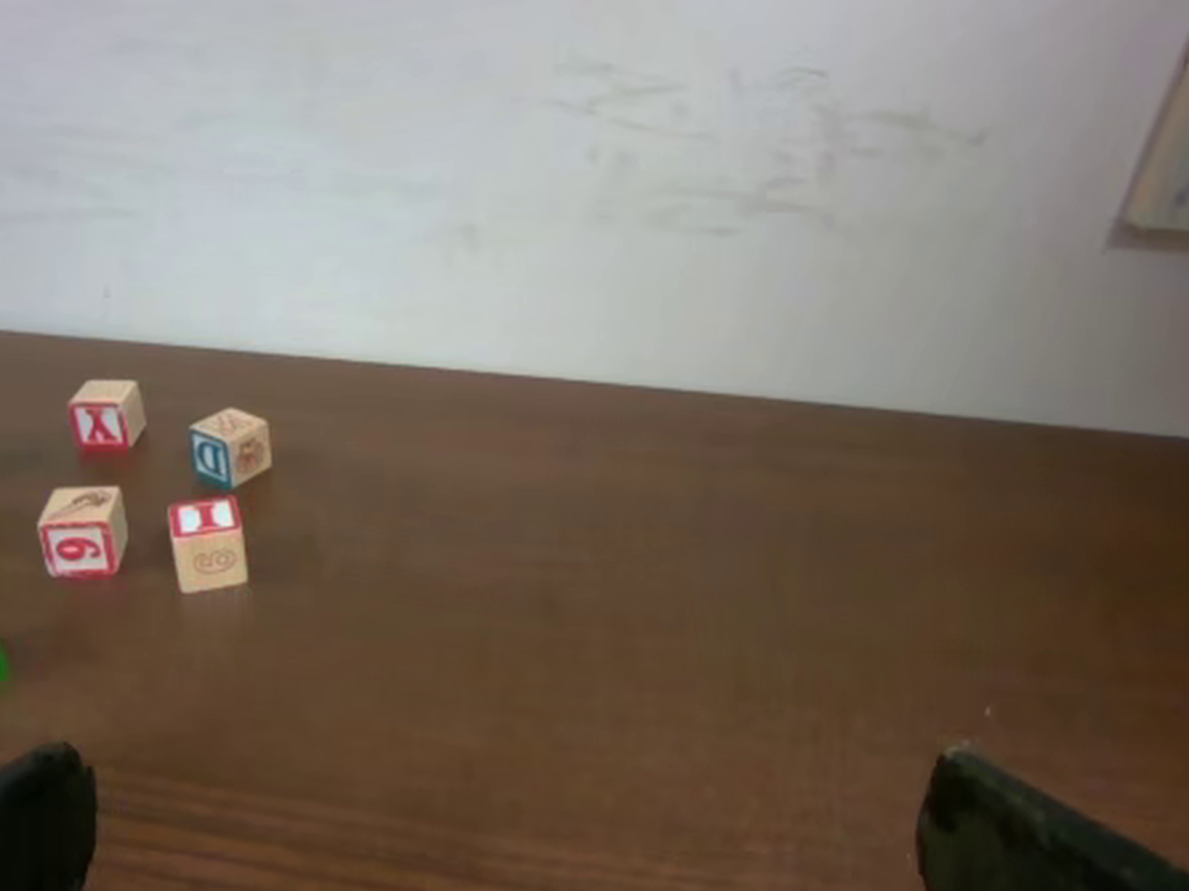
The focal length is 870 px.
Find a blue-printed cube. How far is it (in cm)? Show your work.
Pixel: (230, 437)
Edges: (190, 449), (269, 449)
Apparent size = 269 - 190 = 79 px
Actual size ≈ 4.2 cm
Depth = focal length × actual size / apparent size = 870 × 4.2 / 79 = 46.3 cm
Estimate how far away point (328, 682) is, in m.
0.350
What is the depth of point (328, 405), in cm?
57.5
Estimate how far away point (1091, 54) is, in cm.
51.1
